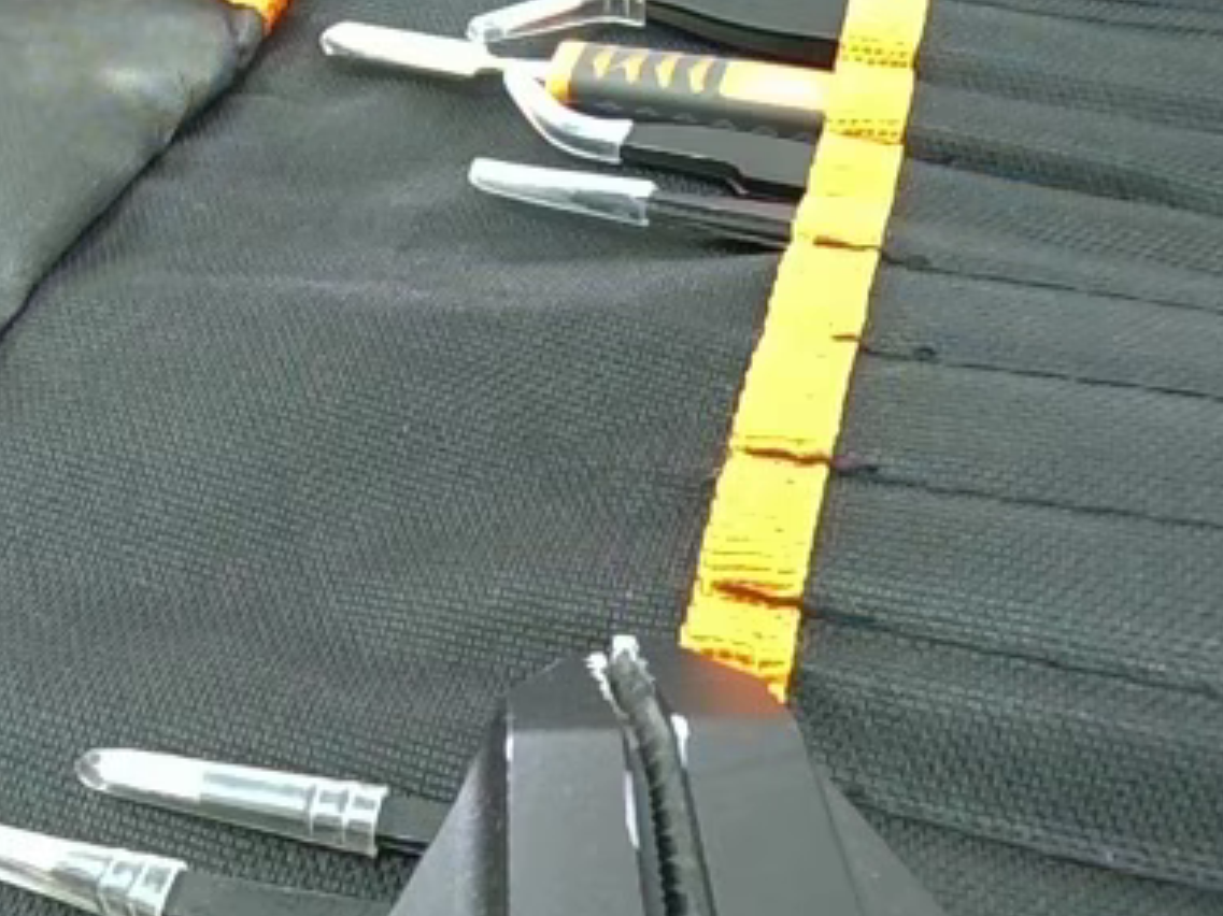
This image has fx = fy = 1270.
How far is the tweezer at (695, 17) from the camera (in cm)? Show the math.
Actual span ≈ 4.7 cm
Endpoints: (505, 8), (840, 25)
Span in the image = sqrt((840 - 505)^2 + (25 - 8)^2) = 335 px
Distance = focal length * actual span / span in the image = 1270 * 4.7 / 335 = 17.8 cm
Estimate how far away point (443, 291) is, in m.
0.155
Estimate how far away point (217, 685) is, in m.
0.124
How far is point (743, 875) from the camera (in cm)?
6.6
